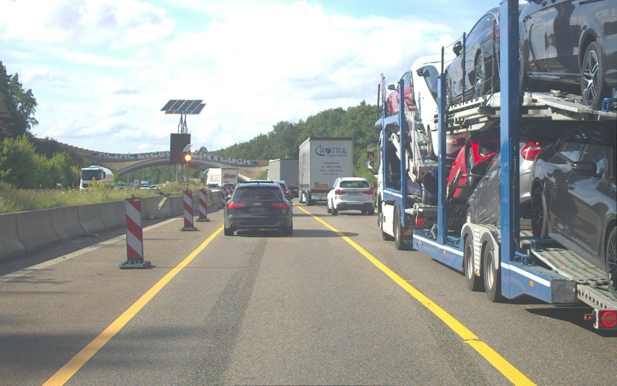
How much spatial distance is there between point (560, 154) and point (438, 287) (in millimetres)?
3122

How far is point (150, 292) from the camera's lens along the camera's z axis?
14.9 metres

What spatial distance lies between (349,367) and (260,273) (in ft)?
29.4

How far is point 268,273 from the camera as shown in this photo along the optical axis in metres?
17.8

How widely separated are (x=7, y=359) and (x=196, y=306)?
13.3 ft

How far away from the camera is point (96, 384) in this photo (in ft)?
26.9

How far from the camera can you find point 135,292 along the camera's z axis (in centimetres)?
1482

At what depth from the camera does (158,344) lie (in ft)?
33.1

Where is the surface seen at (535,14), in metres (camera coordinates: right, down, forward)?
(2.47, -1.87, 11.88)

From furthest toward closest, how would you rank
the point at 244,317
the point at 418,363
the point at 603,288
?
the point at 244,317
the point at 603,288
the point at 418,363

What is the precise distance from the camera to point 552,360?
9370mm

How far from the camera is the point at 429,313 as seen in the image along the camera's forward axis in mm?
12520

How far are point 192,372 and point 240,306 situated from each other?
175 inches

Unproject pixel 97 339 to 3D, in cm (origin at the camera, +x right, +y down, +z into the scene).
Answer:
(-198, 142, 1045)

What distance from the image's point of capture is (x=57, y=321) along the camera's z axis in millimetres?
11848

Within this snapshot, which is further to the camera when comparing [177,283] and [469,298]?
[177,283]

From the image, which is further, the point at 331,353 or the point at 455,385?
the point at 331,353

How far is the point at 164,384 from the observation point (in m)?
8.20

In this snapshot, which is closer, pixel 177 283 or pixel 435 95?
pixel 177 283

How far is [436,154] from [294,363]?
1373 centimetres

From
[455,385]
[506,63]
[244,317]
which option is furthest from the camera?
[506,63]

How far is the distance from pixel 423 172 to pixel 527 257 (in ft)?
33.0

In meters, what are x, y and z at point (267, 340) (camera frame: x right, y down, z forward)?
(-0.37, 1.42, 10.42)
